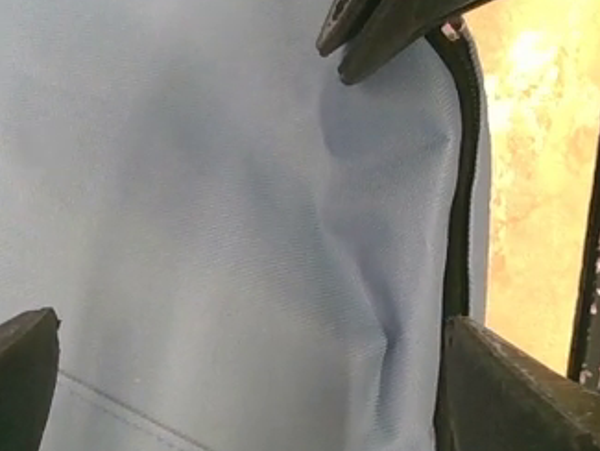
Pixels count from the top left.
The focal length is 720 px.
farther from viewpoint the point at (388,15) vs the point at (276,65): the point at (276,65)
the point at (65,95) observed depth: 212 millimetres
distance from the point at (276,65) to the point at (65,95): 65 millimetres
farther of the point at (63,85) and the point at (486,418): the point at (63,85)
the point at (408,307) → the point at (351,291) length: 18 millimetres
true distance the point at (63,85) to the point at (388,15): 100 millimetres
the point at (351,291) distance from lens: 216 millimetres
